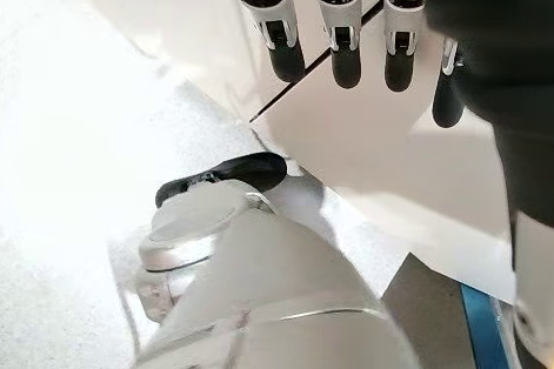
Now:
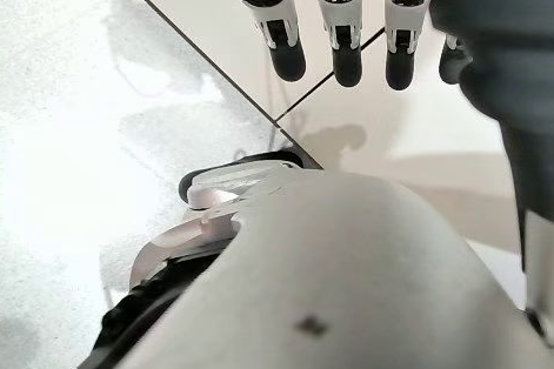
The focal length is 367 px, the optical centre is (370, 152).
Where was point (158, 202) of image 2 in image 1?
[135, 217]
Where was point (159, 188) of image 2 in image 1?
[134, 203]
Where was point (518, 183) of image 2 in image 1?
on the gripper
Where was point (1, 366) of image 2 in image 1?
out of view
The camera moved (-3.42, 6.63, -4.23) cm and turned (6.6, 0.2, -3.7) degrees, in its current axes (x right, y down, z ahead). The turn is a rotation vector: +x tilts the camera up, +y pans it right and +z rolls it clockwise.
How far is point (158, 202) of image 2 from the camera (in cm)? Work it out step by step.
In image 1: (135, 217)
Lens distortion: small
With the camera's turn undone = (135, 217) rotated by (-6.6, -0.2, 3.7) degrees = (122, 246)
Parallax in y = 246 - 202 = 44 px
Pixels from centre = 246 - 152 = 94 px
Depth = (focal length * move down - pixels from centre * move ahead) / parallax = (367 * 6.63 - 94 * (-4.23)) / 44 = (2433.21 - (-397.62)) / 44 = 2830.83 / 44 = 64.3 cm
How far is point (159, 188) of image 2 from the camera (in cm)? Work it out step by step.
In image 1: (134, 203)
Lens distortion: small
With the camera's turn undone = (134, 203) rotated by (-6.6, -0.2, 3.7) degrees = (123, 231)
Parallax in y = 231 - 188 = 43 px
Pixels from centre = 231 - 152 = 79 px
Depth = (focal length * move down - pixels from centre * move ahead) / parallax = (367 * 6.63 - 79 * (-4.23)) / 43 = (2433.21 - (-334.17)) / 43 = 2767.38 / 43 = 64.4 cm
